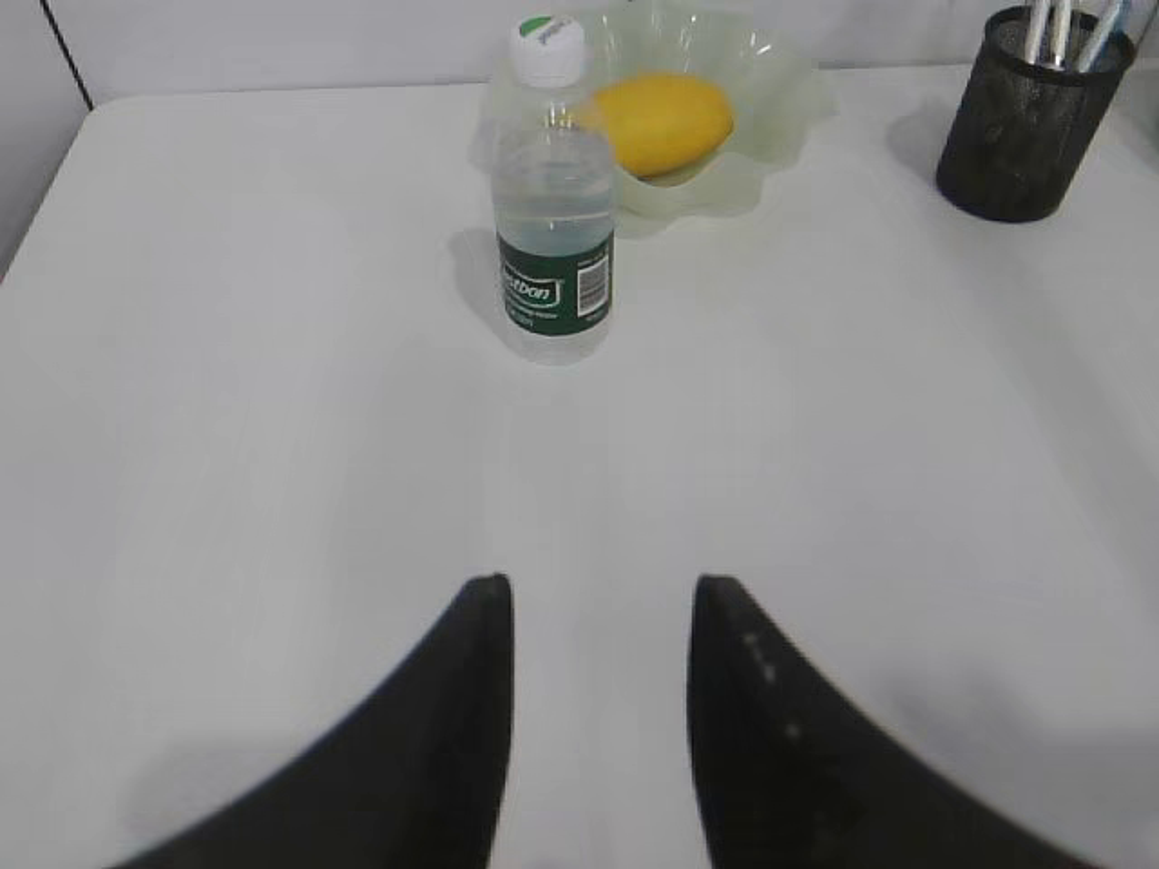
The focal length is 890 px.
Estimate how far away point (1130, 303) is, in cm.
50.4
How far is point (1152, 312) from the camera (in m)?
0.500
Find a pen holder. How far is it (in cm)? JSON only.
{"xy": [1027, 118], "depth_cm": 50.6}
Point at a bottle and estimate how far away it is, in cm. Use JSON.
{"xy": [553, 176], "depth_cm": 39.5}
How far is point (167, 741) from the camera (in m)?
0.339
